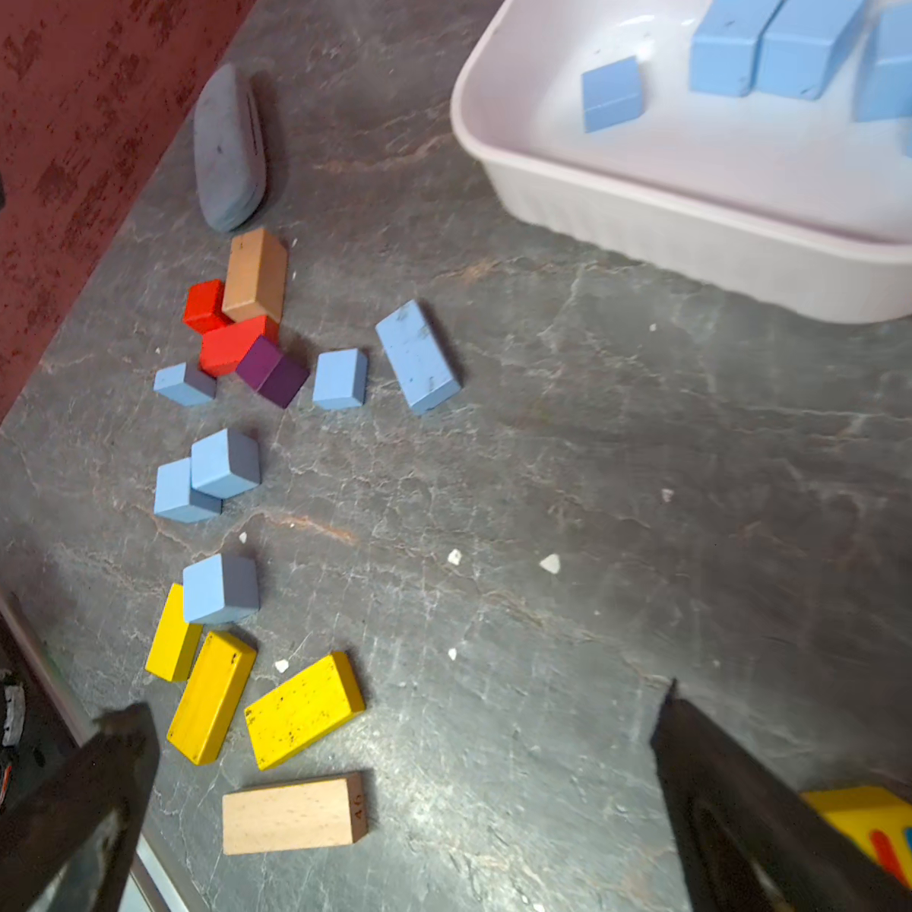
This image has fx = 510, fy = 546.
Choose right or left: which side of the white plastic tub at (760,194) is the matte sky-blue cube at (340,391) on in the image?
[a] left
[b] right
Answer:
[a]
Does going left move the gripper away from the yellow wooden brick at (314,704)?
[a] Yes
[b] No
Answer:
[b]
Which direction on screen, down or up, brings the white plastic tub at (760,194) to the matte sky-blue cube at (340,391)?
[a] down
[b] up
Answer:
[a]
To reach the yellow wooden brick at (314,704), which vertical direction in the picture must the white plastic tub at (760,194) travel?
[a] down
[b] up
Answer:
[a]
